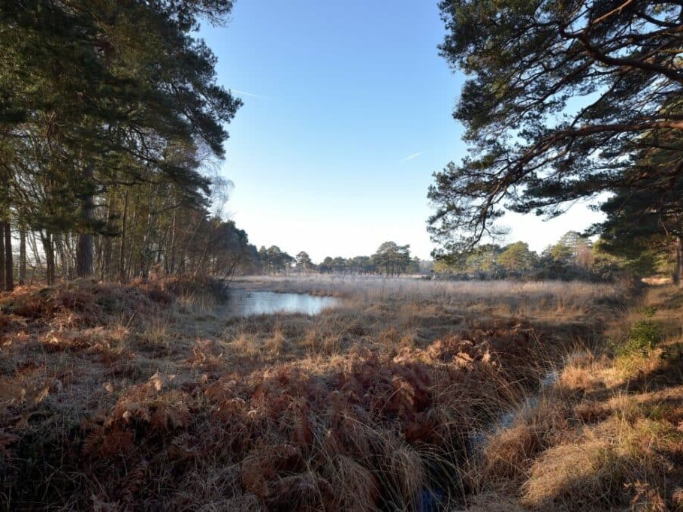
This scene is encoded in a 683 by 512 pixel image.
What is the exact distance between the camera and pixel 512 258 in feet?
160

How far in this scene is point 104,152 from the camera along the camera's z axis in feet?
24.0

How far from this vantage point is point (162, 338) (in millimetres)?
5672

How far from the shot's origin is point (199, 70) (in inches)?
330

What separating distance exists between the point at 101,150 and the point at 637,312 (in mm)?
14151

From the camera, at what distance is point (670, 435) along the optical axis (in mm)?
2668

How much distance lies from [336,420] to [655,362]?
4.19 meters

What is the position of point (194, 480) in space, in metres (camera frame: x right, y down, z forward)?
(-1.17, 1.80, 2.55)

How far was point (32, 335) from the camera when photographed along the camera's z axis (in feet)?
15.5

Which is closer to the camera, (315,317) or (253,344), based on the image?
(253,344)

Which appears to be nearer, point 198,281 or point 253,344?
point 253,344

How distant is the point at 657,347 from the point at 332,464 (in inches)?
182

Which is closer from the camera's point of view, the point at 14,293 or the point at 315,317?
the point at 14,293

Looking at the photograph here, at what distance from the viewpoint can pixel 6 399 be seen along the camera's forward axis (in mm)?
2662

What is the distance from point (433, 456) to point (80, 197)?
774cm

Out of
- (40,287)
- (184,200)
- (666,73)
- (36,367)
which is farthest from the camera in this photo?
(184,200)

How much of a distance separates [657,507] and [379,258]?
231 ft

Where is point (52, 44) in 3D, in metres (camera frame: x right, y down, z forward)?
(-4.32, -3.16, 4.74)

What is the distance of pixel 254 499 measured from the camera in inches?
94.4

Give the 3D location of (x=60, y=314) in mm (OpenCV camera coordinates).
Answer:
(-5294, 1102, 5972)

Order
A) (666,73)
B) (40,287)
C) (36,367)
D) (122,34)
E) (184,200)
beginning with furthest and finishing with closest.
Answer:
(184,200) > (40,287) > (122,34) > (666,73) > (36,367)

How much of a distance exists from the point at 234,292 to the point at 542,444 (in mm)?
21339

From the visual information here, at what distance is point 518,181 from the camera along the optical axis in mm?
7053
